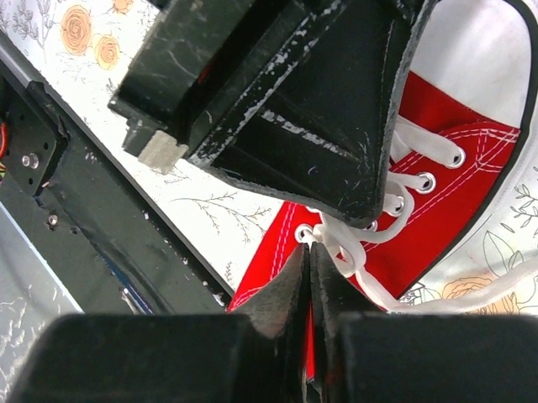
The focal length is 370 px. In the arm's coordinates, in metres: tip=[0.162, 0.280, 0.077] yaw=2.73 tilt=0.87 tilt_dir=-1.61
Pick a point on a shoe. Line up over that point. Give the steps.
Shoe: at (481, 81)
Going straight down, the gripper lands at: (361, 226)
Gap right in the picture ≈ 0.062 m
Gap up in the picture ≈ 0.068 m
Picture right, in the arm's axes = (cos(yaw), sin(yaw)) = (cos(2.73), sin(2.73)) = (-0.916, 0.400)
Picture up, in the arm's axes = (-sin(yaw), cos(yaw)) = (-0.400, -0.916)
Move = gap right * picture right + gap up * picture up = 0.062 * (-0.916, 0.400) + 0.068 * (-0.400, -0.916) = (-0.084, -0.037) m
Target = tip + move = (0.162, 0.280) + (-0.084, -0.037) = (0.078, 0.243) m
Length of the move = sqrt((-0.084)^2 + (-0.037)^2) = 0.092 m
Lined up to begin with (within 0.02 m)? 0.092 >= 0.02, so no
